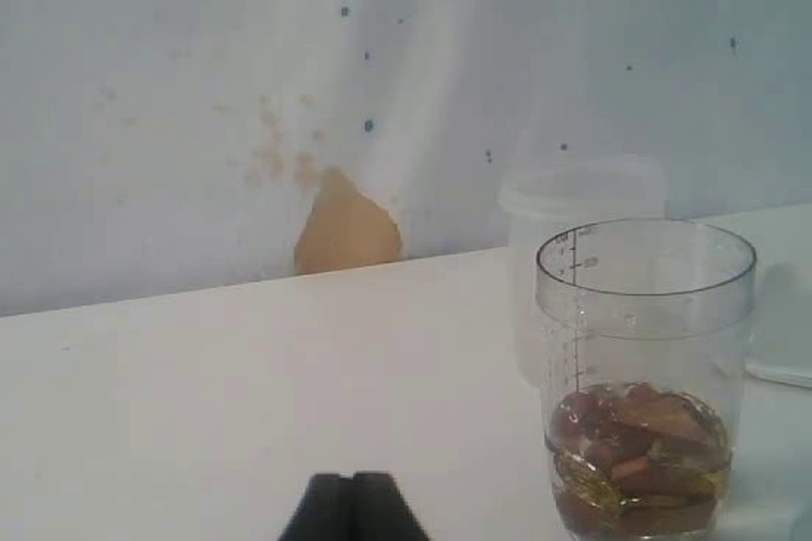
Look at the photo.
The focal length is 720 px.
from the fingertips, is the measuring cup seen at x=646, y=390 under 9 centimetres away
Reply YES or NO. NO
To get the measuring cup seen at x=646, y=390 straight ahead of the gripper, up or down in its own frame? down
